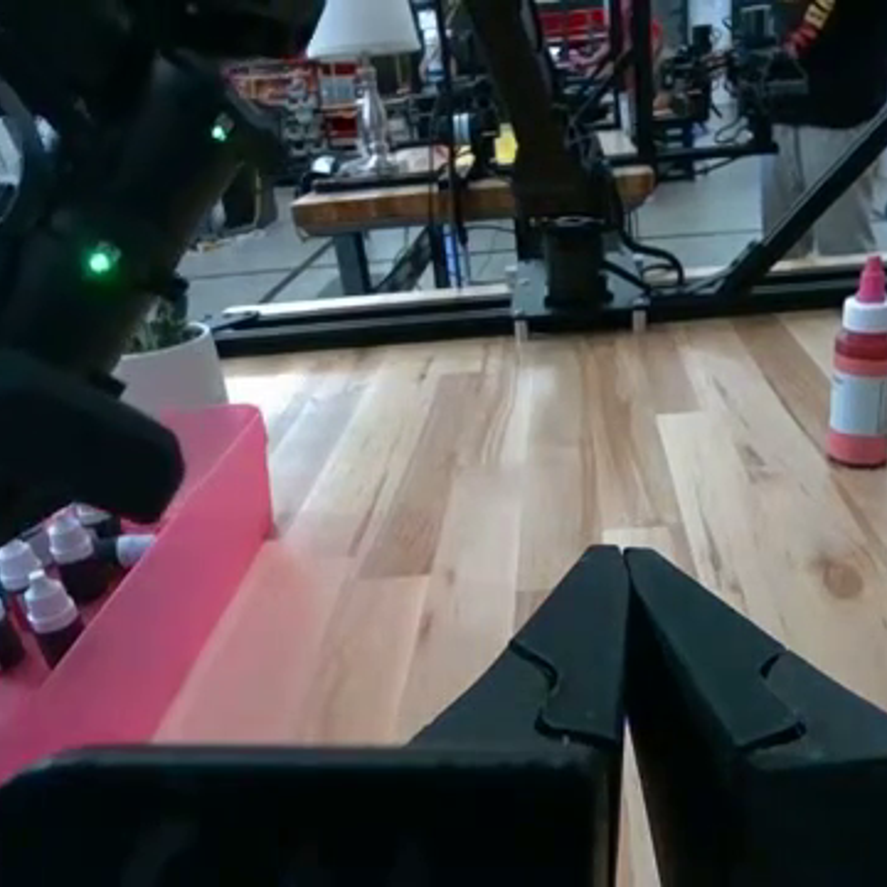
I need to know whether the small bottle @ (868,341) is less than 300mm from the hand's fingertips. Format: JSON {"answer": false}
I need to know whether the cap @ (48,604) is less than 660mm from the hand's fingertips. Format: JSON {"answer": true}
